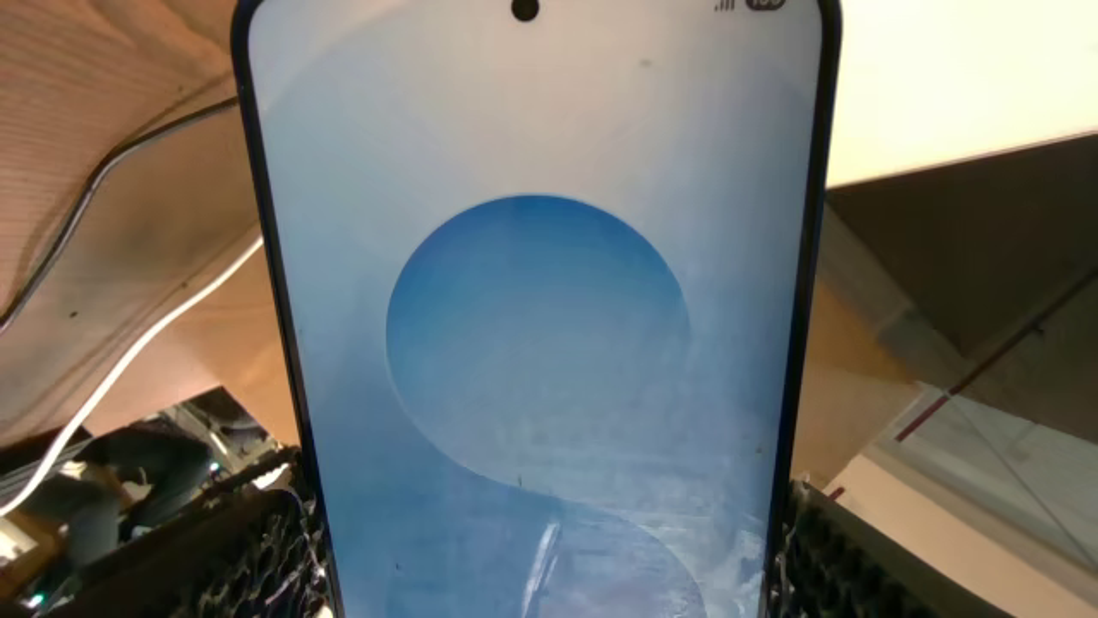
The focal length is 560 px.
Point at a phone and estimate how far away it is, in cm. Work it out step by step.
Position in the image: (539, 162)
Opposite edges: (278, 308), (808, 308)
Span in the image = 808 - 278 = 530 px
True span ≈ 7.8 cm
Distance from the camera = focal length × true span / span in the image = 560 × 7.8 / 530 = 8.2 cm
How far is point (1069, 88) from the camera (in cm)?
31.9
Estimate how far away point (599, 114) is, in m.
0.073
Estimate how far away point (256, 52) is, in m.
0.073
